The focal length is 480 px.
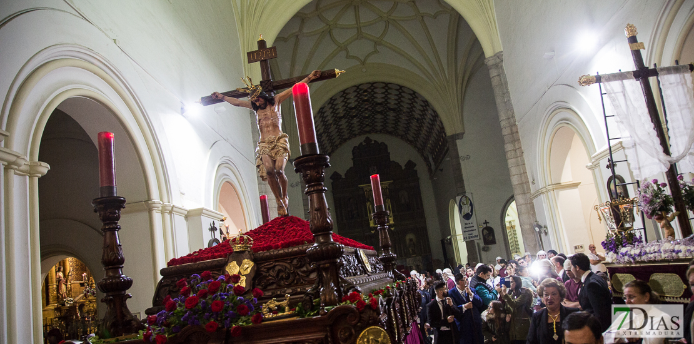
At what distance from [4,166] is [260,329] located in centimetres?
260

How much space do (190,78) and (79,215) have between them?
107 inches

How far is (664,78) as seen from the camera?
17.9 feet

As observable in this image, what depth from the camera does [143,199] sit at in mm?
5746

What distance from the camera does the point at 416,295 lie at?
5840mm

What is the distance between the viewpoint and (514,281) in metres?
4.93

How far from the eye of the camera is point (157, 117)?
6.33 metres

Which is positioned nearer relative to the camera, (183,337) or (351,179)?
(183,337)

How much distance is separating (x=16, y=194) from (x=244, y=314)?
2462 mm

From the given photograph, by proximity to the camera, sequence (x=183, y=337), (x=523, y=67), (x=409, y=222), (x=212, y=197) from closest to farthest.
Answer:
(x=183, y=337), (x=212, y=197), (x=523, y=67), (x=409, y=222)

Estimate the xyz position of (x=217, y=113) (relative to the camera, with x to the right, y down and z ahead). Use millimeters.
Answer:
(-2506, -1135, 9359)

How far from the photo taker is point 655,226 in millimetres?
6746

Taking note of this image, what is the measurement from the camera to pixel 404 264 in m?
27.0

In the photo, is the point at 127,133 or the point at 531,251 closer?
the point at 127,133

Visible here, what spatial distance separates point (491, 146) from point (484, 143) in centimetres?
28

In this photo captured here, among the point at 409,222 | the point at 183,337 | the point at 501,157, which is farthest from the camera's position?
the point at 409,222

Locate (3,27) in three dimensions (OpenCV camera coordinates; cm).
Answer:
(-255, -107, 358)

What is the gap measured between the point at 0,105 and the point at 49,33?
107 centimetres

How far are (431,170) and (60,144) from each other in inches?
882

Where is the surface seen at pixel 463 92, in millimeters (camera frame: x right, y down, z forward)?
(4315, -2950, 17844)

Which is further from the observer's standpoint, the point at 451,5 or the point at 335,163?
the point at 335,163

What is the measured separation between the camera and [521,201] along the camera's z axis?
11703mm

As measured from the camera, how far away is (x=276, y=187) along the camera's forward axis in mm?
4062
